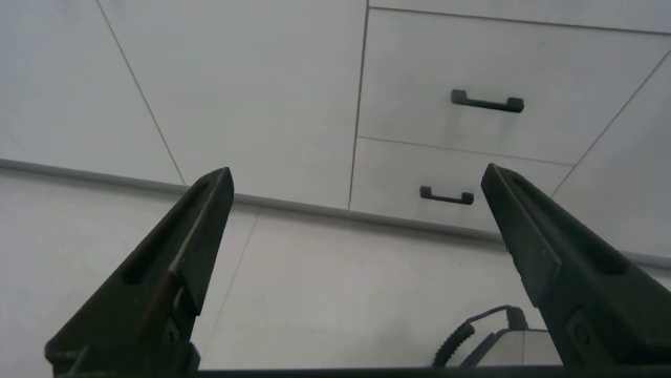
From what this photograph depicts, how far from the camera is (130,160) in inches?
29.13

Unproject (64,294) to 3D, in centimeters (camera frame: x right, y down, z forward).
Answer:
(-56.6, 20.9, 71.6)

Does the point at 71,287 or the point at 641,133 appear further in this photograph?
the point at 71,287

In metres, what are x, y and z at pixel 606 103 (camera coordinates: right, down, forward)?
(0.403, -0.135, 0.490)

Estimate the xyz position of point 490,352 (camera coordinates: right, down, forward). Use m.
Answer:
(0.220, 0.217, 0.470)

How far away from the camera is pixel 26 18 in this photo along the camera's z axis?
1.688ft

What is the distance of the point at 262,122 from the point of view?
609 millimetres

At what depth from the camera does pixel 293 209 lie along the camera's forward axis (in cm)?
88.2

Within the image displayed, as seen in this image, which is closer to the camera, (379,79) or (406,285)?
(379,79)

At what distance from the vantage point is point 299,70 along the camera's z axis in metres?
0.52

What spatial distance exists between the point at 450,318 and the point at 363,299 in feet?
0.63

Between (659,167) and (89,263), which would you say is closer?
(659,167)

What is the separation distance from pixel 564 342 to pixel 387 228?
789 millimetres

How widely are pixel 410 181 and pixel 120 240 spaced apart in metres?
0.68

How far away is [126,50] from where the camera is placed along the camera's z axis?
1.751 feet

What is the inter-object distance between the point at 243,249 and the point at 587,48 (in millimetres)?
730

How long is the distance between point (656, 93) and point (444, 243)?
1.633 feet

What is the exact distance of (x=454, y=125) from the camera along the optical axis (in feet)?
1.83

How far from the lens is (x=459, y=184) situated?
0.66 meters

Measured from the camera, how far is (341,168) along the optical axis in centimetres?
67.2

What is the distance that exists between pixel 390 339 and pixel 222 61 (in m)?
0.60
